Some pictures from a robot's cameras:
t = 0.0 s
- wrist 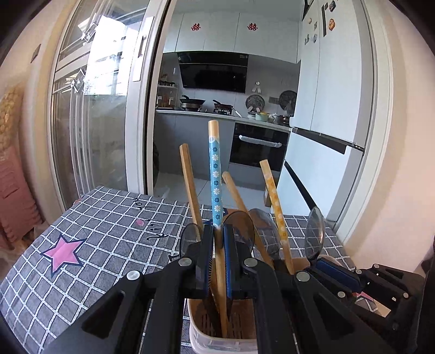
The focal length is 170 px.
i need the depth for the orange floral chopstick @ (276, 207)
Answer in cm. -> 14.6cm.
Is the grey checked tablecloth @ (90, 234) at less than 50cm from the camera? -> Yes.
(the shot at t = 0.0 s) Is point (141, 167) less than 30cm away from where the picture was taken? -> No.
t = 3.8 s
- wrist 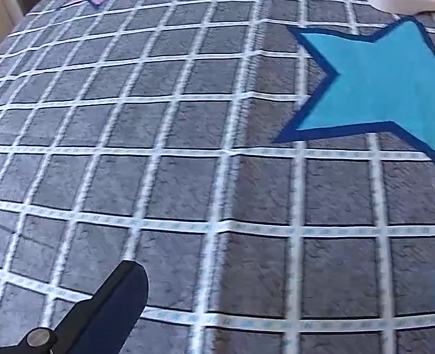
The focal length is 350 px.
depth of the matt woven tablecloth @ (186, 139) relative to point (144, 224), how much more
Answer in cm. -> 2.6cm.
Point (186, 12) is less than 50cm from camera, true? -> Yes.
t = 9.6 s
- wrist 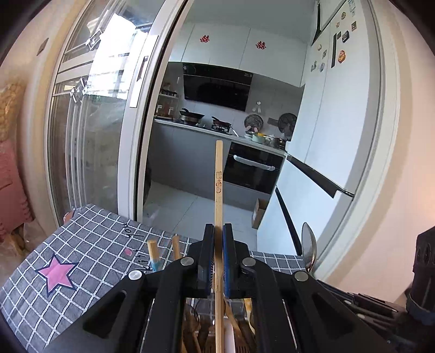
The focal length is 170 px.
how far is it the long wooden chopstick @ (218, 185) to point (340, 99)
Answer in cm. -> 71.3cm.
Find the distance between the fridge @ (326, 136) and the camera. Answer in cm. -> 61.0cm.
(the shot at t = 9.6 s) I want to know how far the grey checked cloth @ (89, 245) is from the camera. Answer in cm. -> 31.3cm.
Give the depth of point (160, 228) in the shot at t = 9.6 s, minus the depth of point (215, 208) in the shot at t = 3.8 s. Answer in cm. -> 112.9cm.
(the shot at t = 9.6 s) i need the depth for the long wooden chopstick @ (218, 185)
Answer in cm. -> 13.9cm.
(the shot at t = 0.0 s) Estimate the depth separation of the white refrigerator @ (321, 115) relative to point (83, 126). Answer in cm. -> 18.2cm.
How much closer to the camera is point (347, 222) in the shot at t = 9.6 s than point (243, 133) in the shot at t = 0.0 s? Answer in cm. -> 136.5cm.
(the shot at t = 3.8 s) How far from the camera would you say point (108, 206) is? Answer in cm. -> 17.6cm.
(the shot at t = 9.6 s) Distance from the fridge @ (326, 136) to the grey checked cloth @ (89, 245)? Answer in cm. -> 93.2cm.
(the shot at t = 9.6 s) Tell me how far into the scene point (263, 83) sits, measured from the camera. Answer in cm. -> 188.1cm.
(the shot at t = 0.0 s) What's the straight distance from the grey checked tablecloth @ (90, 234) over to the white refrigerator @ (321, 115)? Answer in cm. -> 96.0cm.
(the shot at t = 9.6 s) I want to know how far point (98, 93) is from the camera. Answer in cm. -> 38.1cm.
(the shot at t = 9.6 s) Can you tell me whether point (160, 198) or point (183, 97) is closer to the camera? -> Point (160, 198).
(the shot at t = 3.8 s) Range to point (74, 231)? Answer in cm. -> 17.1cm.
